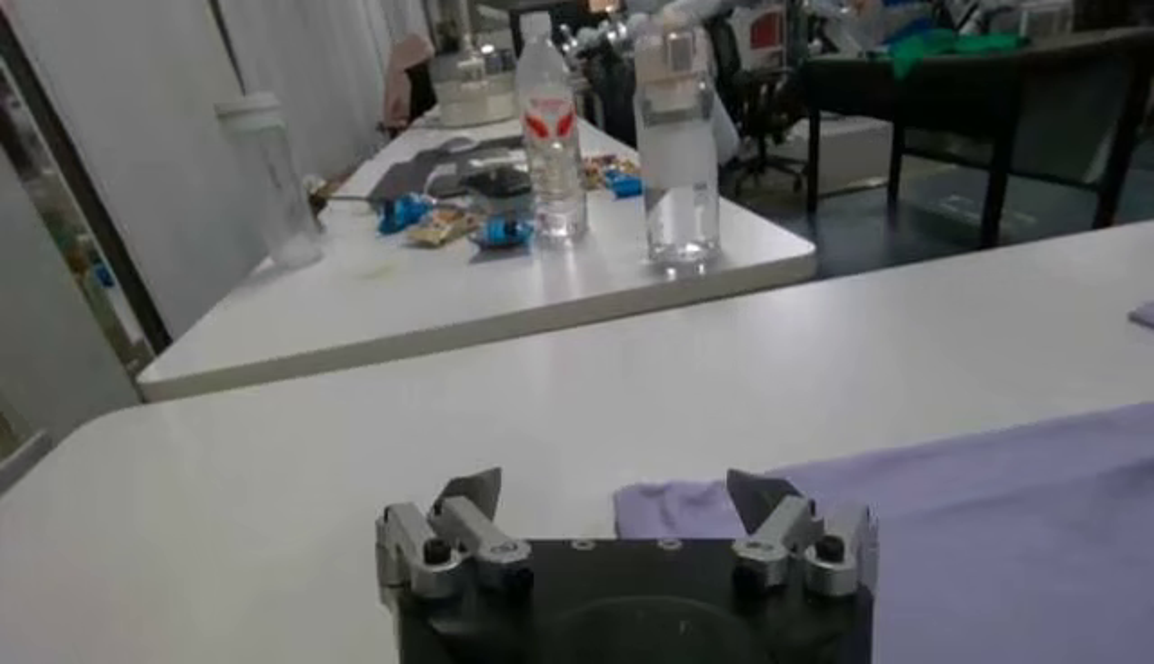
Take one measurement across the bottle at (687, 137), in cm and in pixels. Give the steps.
True size: about 6.3 cm
Opposite edges: (639, 142), (713, 135)
Apparent size = sqrt((713 - 639)^2 + (142 - 135)^2) = 74 px
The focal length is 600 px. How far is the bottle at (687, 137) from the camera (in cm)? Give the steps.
Depth = focal length * true size / apparent size = 600 * 6.3 / 74 = 51.1 cm
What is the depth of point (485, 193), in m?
0.81
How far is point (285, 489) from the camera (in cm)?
32.2
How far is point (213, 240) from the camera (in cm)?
203.2
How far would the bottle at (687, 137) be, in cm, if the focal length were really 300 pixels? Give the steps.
Depth = focal length * true size / apparent size = 300 * 6.3 / 74 = 25.5 cm
